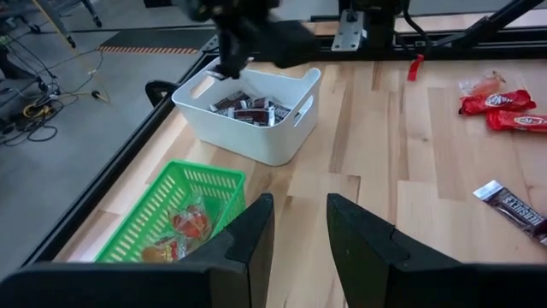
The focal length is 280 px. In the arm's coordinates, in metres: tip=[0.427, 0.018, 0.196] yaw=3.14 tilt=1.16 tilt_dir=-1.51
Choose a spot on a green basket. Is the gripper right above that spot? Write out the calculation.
Green basket: at (186, 178)
Going straight down, the gripper lands: below the picture
Error right in the picture: about -0.151 m
Error up in the picture: about 0.173 m
Picture right, in the arm's axes = (cos(yaw), sin(yaw)) = (cos(3.14), sin(3.14)) = (-1.000, 0.002)
Picture up, in the arm's axes = (-sin(yaw), cos(yaw)) = (-0.002, -1.000)
Move = error right * picture right + error up * picture up = -0.151 * (-1.000, 0.002) + 0.173 * (-0.002, -1.000) = (0.151, -0.173) m
Goal = tip + move = (0.427, 0.018) + (0.151, -0.173) = (0.578, -0.155) m
Length of the move = sqrt(0.151^2 + (-0.173)^2) = 0.230 m
Lined up (within 0.02 m)? 0.230 >= 0.02, so no
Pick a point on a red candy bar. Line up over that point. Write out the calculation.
Red candy bar: at (515, 101)
Going straight down, the gripper lands: below the picture
Error right in the picture: about 0.295 m
Error up in the picture: about 0.255 m
Picture right, in the arm's axes = (cos(yaw), sin(yaw)) = (cos(3.14), sin(3.14)) = (-1.000, 0.002)
Picture up, in the arm's axes = (-sin(yaw), cos(yaw)) = (-0.002, -1.000)
Move = error right * picture right + error up * picture up = 0.295 * (-1.000, 0.002) + 0.255 * (-0.002, -1.000) = (-0.296, -0.254) m
Goal = tip + move = (0.427, 0.018) + (-0.296, -0.254) = (0.131, -0.236) m
Length of the move = sqrt((-0.296)^2 + (-0.254)^2) = 0.390 m
Already lined up (within 0.02 m)? 0.390 >= 0.02, so no
